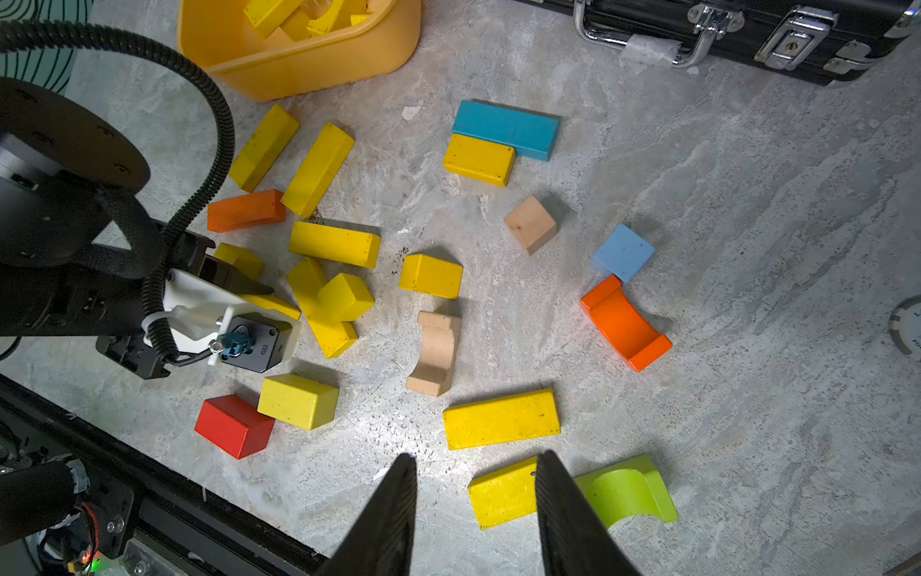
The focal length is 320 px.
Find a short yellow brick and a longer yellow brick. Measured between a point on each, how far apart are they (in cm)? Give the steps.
Short yellow brick: pixel (299, 401), depth ≈ 27.9 cm
Longer yellow brick: pixel (519, 416), depth ≈ 25.2 cm
Offset in the image plane ≈ 18.6 cm
Depth offset = 27.9 - 25.2 = 2.7 cm
Straight-line distance = sqrt(offset in the image plane^2 + depth offset^2) = sqrt(18.6^2 + 2.7^2) = 18.8 cm
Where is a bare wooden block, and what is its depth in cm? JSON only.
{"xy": [430, 378], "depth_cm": 26.1}
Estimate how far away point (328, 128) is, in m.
0.323
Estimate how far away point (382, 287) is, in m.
0.306
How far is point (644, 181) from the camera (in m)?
0.263
